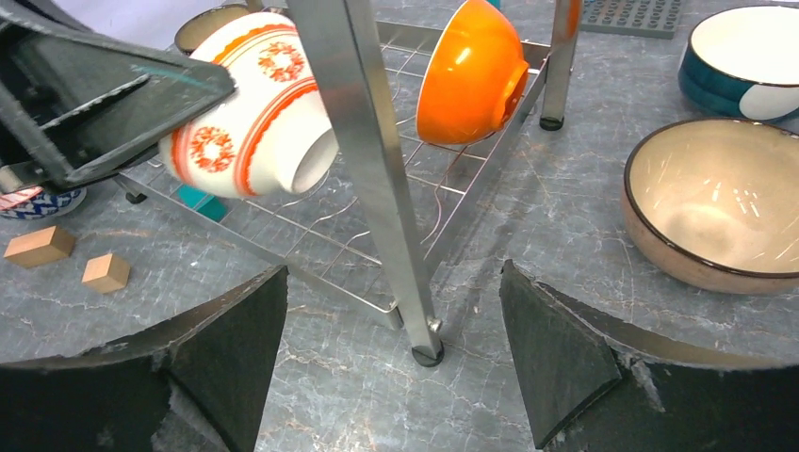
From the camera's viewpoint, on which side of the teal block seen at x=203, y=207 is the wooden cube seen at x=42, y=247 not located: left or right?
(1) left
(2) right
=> 2
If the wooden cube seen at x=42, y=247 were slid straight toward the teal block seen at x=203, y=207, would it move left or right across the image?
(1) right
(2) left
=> 1
